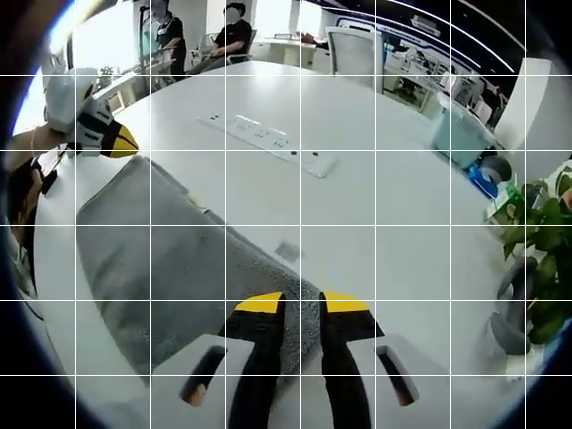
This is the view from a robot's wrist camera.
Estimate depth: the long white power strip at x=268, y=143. 11 inches.
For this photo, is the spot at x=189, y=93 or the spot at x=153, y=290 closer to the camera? The spot at x=153, y=290.
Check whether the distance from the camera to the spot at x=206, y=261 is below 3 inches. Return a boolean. False
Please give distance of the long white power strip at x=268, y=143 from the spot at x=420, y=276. 11 inches.
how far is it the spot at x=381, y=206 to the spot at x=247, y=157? 8 inches.
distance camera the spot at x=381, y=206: 9 inches.
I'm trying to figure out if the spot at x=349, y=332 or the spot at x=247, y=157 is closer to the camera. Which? The spot at x=349, y=332.
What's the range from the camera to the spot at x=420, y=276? 7 inches.
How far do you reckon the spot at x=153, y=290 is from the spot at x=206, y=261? 3 inches.
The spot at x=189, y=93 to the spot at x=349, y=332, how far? 25 inches.
